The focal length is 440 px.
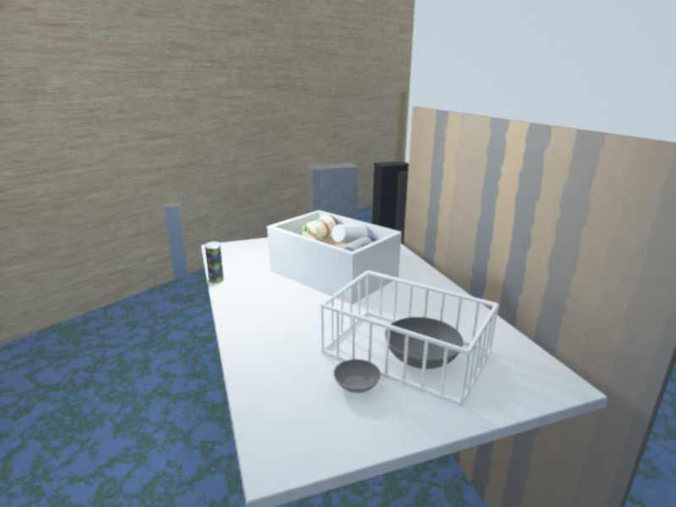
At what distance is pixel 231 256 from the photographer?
5.654 ft

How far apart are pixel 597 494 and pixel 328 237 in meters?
1.133

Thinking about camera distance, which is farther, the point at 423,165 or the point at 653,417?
the point at 423,165

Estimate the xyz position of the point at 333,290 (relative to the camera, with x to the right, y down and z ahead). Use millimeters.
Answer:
(-15, 117, 1402)

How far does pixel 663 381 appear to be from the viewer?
1.016m

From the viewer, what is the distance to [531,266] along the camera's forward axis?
137.0cm

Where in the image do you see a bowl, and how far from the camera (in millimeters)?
[417, 346], 1153 millimeters

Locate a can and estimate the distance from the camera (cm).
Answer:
[214,262], 146.7 cm

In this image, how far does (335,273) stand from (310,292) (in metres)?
0.123

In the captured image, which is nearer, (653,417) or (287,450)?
(287,450)

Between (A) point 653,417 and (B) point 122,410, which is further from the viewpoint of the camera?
(B) point 122,410

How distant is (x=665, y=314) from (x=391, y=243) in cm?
74.5

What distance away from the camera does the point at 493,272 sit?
154.5 cm

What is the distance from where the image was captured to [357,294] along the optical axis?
137.3 cm

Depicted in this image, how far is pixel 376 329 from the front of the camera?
1.233 m

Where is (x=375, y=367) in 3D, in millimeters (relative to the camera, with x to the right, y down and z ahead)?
(87, 264, 1025)

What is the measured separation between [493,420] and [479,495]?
1122 millimetres

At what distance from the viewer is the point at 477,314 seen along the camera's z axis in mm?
1117

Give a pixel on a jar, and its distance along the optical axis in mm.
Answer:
(320, 227), 1556 mm

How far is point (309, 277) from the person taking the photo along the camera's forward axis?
4.791 ft
